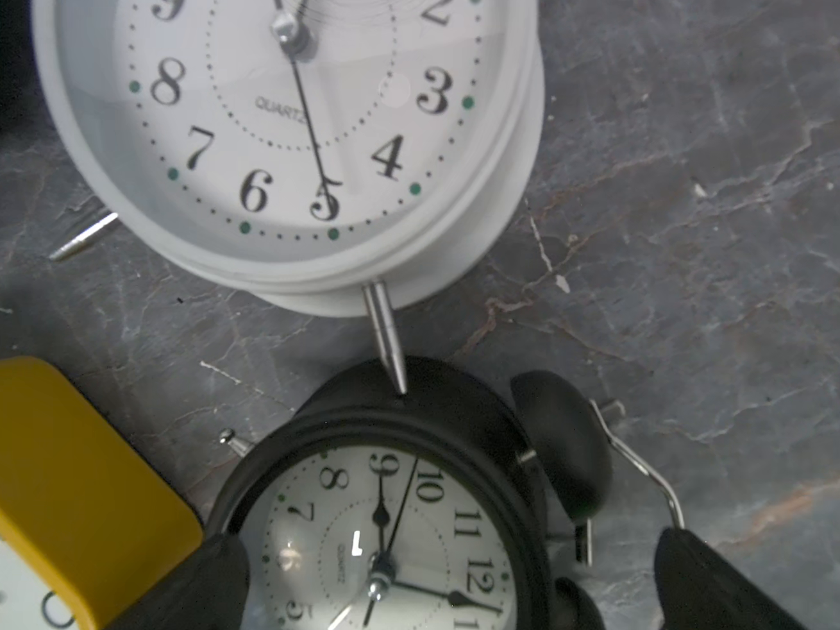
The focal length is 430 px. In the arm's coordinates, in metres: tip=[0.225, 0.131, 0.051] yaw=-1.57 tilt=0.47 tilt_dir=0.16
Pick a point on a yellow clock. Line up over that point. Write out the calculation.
Yellow clock: at (16, 527)
Going straight down, the gripper lands at: (464, 477)
Gap right in the image ~ -0.109 m
Gap up in the image ~ 0.000 m
Image right, in the arm's axes = (cos(yaw), sin(yaw)) = (cos(-1.57), sin(-1.57)) = (0.001, -1.000)
Image up, in the arm's axes = (-sin(yaw), cos(yaw)) = (1.000, 0.001)
Move = gap right * image right + gap up * image up = -0.109 * (0.001, -1.000) + 0.000 * (1.000, 0.001) = (0.000, 0.109) m
New position = tip + move = (0.225, 0.131) + (0.000, 0.109) = (0.225, 0.240) m
Distance to move = sqrt(0.000**2 + 0.109**2) = 0.109 m
Lined up already (within 0.02 m)? 0.109 >= 0.02, so no
